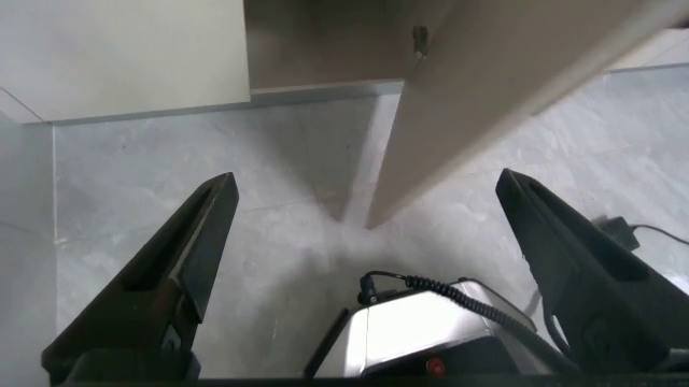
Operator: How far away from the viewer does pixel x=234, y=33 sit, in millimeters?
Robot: 575 millimeters
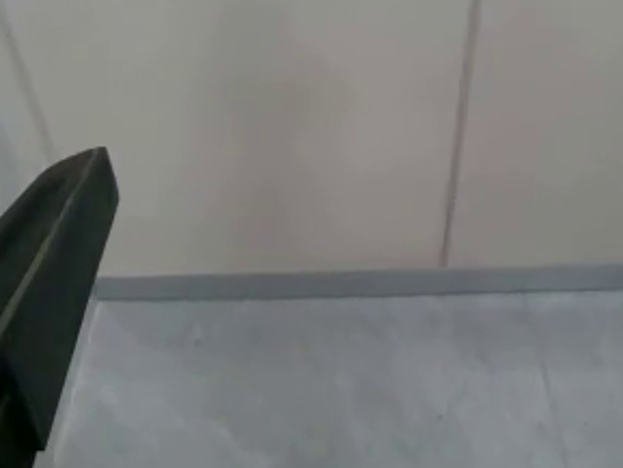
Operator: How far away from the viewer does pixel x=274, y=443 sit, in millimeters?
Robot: 772 millimeters
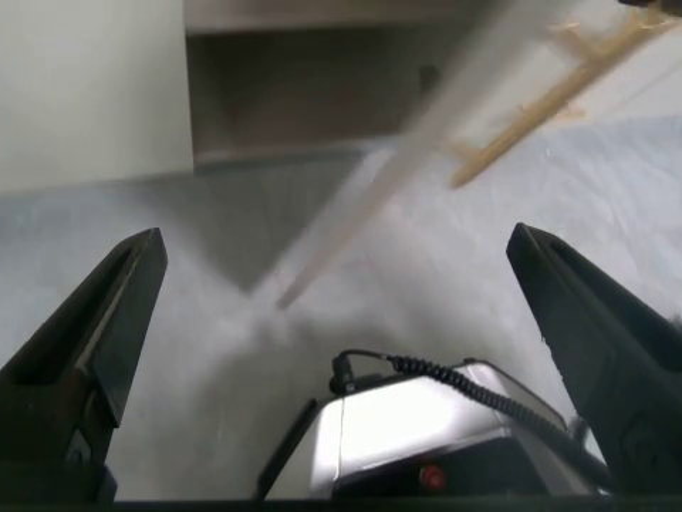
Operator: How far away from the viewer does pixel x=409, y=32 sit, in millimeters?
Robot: 781 millimeters
